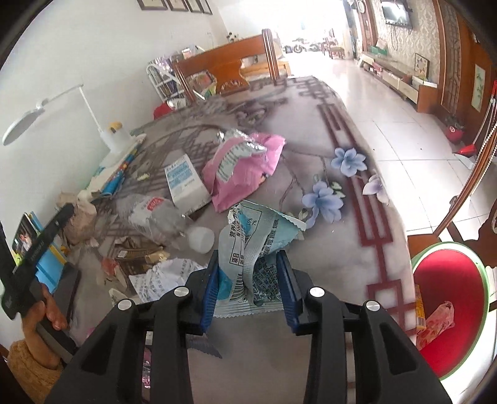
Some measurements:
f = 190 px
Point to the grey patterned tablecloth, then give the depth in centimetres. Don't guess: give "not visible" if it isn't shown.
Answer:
[326, 249], 19.2 cm
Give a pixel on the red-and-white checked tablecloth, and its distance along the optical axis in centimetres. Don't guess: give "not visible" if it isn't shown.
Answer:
not visible
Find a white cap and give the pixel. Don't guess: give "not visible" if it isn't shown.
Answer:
[201, 239]
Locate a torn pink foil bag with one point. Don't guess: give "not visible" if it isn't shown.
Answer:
[245, 168]
